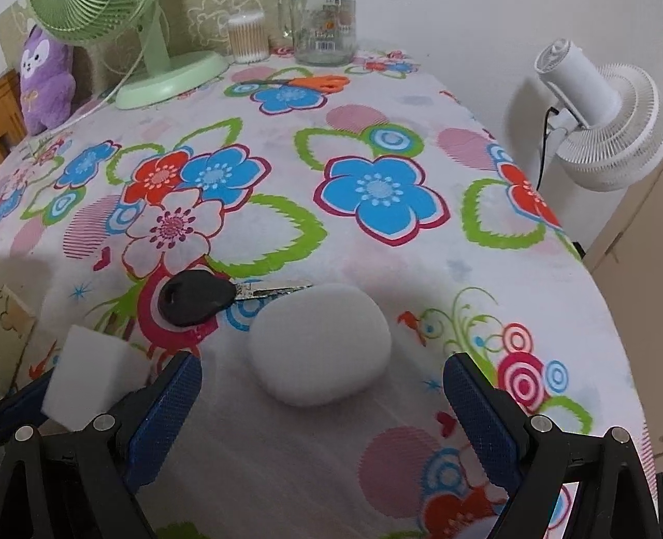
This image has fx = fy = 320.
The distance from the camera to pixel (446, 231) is 17cm.
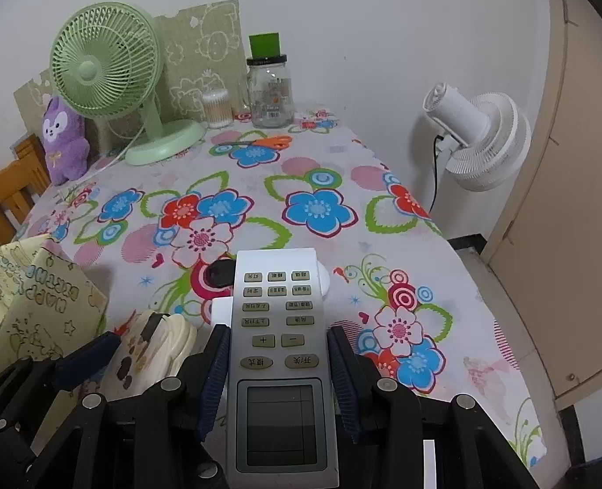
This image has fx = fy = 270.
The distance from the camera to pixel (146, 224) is 30cm.
